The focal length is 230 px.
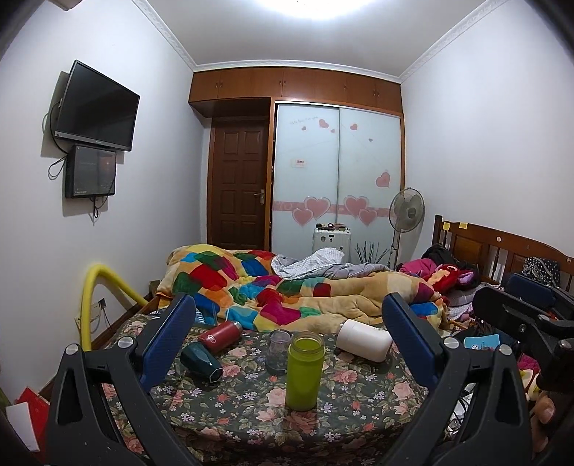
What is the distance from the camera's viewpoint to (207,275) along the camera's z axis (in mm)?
984

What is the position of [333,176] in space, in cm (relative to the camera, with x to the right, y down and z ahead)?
(51.4, -62.4, 238.8)

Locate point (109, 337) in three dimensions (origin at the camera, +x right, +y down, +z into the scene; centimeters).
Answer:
(-124.4, 73.6, 107.7)

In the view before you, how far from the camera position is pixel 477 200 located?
116.3 cm

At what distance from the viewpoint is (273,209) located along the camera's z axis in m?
2.47

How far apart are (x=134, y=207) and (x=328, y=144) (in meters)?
2.04

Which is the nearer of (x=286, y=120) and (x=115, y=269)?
(x=115, y=269)

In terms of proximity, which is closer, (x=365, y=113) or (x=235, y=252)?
(x=235, y=252)

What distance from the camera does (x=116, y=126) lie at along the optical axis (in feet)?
3.41

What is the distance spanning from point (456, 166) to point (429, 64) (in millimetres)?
1168

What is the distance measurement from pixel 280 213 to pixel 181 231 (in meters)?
1.19

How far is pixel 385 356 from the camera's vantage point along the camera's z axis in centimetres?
45.1

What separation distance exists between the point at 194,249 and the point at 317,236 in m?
1.27

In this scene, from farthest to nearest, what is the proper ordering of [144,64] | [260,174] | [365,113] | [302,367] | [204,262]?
[260,174] → [365,113] → [144,64] → [204,262] → [302,367]

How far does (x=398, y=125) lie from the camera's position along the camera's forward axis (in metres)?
2.26

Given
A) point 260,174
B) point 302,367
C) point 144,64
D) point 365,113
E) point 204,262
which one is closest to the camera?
point 302,367

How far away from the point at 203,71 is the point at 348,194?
2.36m

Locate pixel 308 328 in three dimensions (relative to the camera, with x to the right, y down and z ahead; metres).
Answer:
(0.077, 0.352, 0.772)

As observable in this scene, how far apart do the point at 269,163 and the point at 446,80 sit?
2019 millimetres

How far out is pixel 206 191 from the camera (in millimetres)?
3032

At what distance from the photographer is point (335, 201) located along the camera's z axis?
2.43 metres

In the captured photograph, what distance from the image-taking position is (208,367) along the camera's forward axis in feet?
1.31

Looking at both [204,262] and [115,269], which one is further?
[115,269]
